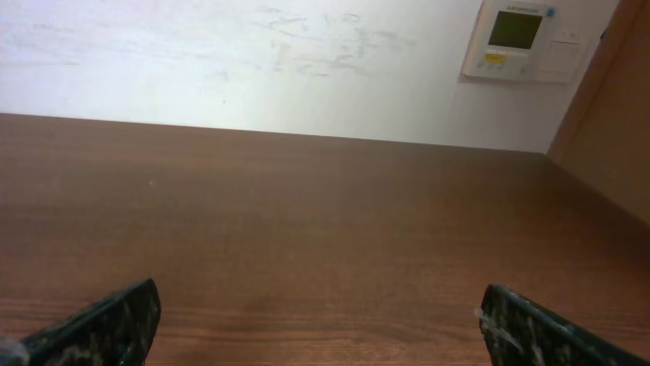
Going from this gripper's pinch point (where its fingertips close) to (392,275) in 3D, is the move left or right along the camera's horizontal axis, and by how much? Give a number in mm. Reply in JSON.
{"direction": "right", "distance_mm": 73}

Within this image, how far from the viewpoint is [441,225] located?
1.401 feet

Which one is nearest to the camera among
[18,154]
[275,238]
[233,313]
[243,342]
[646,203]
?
[243,342]

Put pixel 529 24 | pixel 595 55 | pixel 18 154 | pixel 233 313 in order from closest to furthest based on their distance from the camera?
1. pixel 233 313
2. pixel 18 154
3. pixel 529 24
4. pixel 595 55

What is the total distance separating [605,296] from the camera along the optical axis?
34.7cm

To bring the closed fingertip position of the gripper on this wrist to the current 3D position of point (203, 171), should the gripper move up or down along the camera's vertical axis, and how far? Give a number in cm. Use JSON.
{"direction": "up", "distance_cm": 5.0}

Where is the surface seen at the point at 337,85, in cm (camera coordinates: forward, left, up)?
(58.6, -2.8, 17.0)

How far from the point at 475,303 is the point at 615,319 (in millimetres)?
140

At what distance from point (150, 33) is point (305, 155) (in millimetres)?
310

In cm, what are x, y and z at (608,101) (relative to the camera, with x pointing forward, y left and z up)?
(58.8, -51.7, 14.5)

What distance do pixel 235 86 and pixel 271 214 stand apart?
278mm

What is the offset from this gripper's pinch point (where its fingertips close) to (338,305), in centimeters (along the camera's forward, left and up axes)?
(20.3, -1.5, -7.7)

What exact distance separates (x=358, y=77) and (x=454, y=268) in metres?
0.366

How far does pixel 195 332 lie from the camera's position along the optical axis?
10.19 inches

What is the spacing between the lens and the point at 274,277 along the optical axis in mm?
319

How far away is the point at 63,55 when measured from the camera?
52.1cm

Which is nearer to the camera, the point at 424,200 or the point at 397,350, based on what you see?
the point at 397,350

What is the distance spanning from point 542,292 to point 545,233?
12.6 cm

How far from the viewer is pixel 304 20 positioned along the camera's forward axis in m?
0.528

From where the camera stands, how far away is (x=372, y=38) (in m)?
0.551

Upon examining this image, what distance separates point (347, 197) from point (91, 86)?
46.9 cm

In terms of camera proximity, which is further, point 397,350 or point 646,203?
point 646,203

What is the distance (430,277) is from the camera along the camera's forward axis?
13.47 inches

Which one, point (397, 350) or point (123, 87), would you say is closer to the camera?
point (397, 350)

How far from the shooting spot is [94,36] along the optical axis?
1.678 feet

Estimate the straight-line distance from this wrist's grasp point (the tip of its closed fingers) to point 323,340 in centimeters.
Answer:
19.7

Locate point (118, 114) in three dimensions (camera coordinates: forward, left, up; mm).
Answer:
(576, 359, 118)
